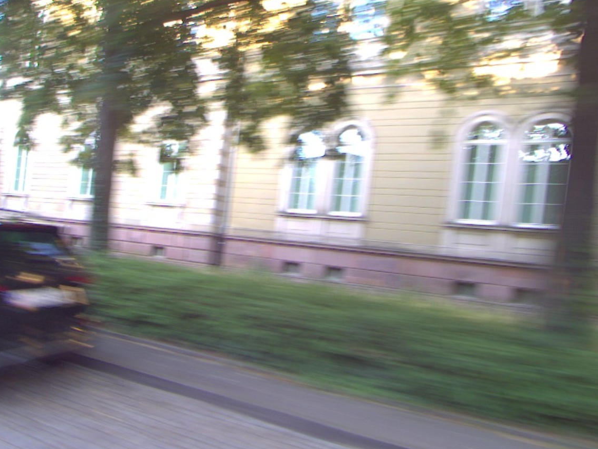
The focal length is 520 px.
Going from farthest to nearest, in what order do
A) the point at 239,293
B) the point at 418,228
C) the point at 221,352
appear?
the point at 418,228 → the point at 239,293 → the point at 221,352

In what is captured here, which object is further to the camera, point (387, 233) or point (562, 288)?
point (387, 233)

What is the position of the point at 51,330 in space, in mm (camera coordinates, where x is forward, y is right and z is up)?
(4514, -2244, -924)

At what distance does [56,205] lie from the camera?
25.3 metres

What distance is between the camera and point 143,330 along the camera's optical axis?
21.8 ft

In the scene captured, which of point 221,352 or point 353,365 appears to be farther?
point 221,352

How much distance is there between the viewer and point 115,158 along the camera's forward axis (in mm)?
8899

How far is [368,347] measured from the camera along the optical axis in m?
5.44

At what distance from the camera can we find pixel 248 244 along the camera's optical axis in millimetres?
20711

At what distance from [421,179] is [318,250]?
4318mm

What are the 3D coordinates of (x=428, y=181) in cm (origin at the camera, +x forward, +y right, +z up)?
(1814, 433, 137)

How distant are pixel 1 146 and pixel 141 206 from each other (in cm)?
1089

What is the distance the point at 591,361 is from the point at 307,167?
27.6ft

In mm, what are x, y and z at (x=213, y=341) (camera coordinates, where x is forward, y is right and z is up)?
(6236, -1049, -1378)

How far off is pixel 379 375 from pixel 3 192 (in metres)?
27.7

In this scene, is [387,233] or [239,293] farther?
[387,233]

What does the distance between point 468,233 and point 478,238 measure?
0.34 meters

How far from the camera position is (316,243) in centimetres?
1945

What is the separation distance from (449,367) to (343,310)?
142cm

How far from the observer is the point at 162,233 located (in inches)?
867

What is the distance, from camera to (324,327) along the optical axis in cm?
554

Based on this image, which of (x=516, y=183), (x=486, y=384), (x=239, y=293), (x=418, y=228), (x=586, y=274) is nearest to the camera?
(x=486, y=384)

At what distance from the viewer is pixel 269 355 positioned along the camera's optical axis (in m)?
5.76
